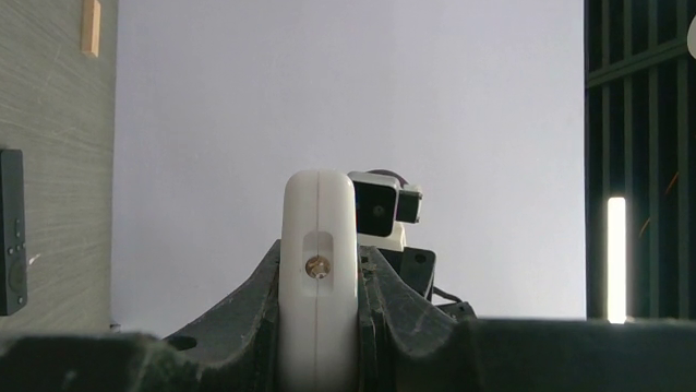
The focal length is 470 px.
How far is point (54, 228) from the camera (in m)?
0.546
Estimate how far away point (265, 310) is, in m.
0.091
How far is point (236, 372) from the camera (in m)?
0.062
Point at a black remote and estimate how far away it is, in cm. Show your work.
Position in the image: (7, 165)
Edge pixels: (4, 149), (11, 314)
Apparent span = sqrt((11 - 4)^2 + (314 - 149)^2) = 165 px
Real span ≈ 15.0 cm
Depth = focal length * real span / apparent span = 470 * 15.0 / 165 = 42.7 cm
